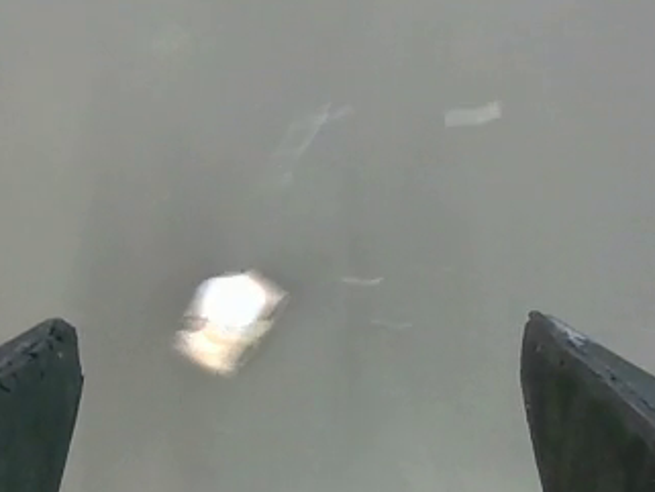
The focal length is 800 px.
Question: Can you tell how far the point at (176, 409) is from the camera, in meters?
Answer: About 0.305 m.

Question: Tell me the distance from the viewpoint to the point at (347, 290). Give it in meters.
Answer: Roughly 0.326 m.

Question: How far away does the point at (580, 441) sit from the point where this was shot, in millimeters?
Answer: Close to 118 mm.

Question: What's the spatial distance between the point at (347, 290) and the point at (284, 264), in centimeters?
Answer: Around 2.8 cm.

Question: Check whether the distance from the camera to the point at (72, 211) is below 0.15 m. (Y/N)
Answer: N

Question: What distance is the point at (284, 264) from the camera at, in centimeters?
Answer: 32.5 cm from the camera.

